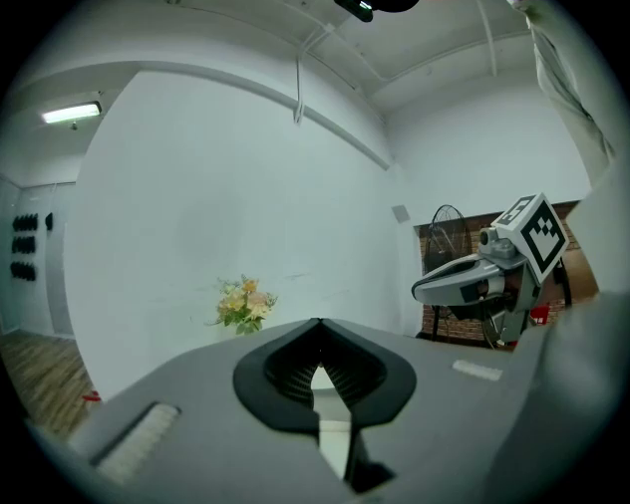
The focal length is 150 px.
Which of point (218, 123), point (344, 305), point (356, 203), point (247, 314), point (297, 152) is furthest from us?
point (356, 203)

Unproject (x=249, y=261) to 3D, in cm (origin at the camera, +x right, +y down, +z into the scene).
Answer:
(-26.4, 3.9, 58.2)

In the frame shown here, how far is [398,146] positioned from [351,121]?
87.4cm

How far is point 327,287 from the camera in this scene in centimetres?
83.3

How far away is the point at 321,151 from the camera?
891 mm

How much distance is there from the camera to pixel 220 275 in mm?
507

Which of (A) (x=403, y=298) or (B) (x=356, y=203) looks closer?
(B) (x=356, y=203)

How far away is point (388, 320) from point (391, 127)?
2.407 meters

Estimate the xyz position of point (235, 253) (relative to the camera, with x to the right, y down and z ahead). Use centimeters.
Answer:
(-30.9, 0.6, 54.9)

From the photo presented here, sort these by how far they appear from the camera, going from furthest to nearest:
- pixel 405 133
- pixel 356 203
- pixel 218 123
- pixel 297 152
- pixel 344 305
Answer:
pixel 405 133, pixel 356 203, pixel 344 305, pixel 297 152, pixel 218 123

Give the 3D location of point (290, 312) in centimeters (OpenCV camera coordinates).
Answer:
(-11.5, 28.4, 67.6)

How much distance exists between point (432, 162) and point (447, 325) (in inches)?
73.61

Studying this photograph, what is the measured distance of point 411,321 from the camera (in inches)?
59.93

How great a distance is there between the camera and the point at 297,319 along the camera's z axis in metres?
0.693

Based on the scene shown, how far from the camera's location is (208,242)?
1.600 ft

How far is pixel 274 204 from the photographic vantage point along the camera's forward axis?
0.666 meters

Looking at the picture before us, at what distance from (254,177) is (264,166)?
8.4cm

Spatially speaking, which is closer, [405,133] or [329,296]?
[329,296]

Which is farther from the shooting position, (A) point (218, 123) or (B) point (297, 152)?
(B) point (297, 152)

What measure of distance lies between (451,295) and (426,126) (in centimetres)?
225.8

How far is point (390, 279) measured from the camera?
1.365m

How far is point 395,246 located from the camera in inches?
59.05

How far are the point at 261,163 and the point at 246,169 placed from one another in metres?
0.086
